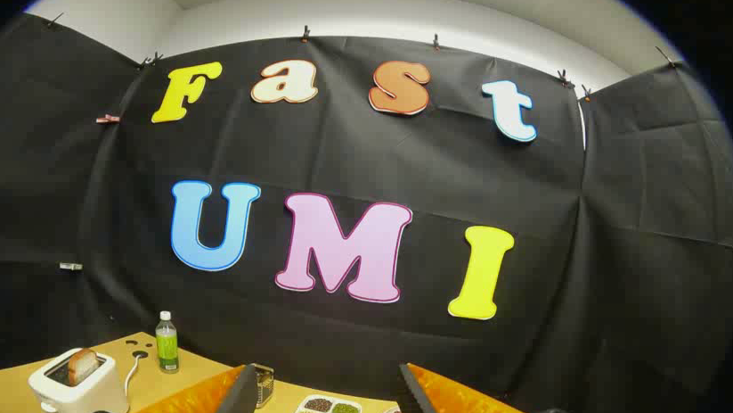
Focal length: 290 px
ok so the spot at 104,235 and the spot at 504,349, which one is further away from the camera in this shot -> The spot at 104,235.
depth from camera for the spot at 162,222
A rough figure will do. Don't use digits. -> Eighty-two centimetres.
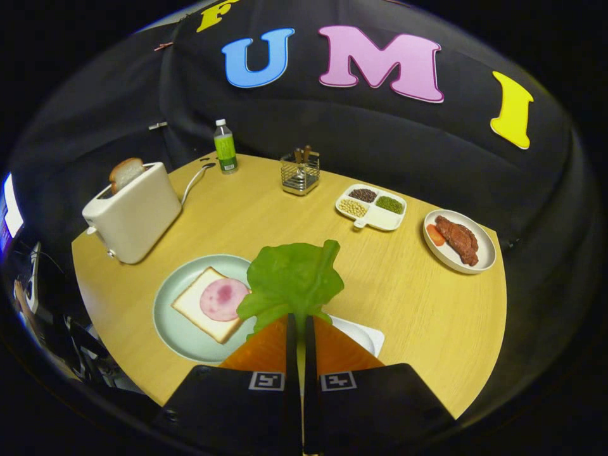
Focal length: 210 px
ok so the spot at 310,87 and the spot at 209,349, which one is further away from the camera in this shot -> The spot at 310,87.
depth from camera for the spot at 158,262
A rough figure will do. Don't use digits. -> Thirty-five centimetres.
